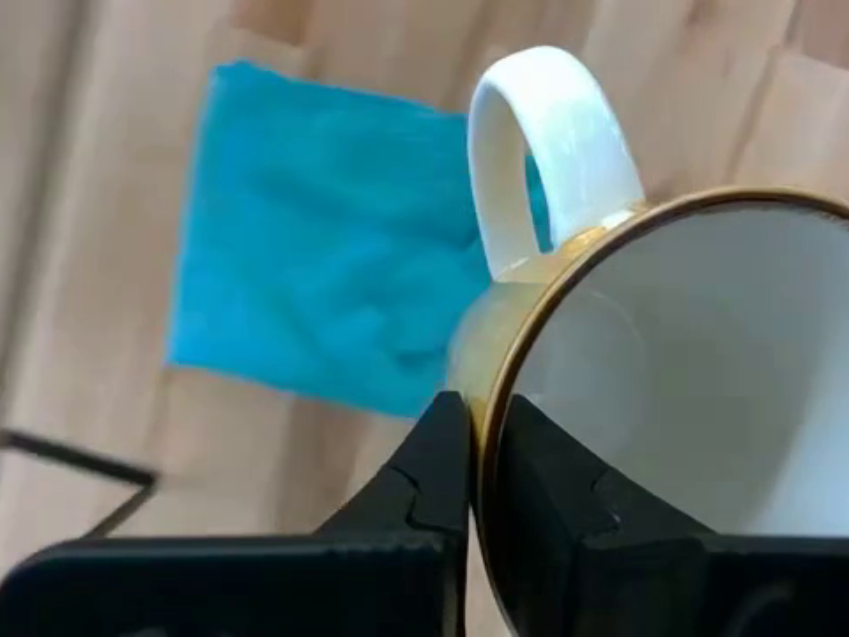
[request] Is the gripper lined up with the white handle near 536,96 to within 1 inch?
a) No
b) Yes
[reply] a
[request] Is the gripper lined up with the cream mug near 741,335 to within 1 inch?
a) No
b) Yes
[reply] a
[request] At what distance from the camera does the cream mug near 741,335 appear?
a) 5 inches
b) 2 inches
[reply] a
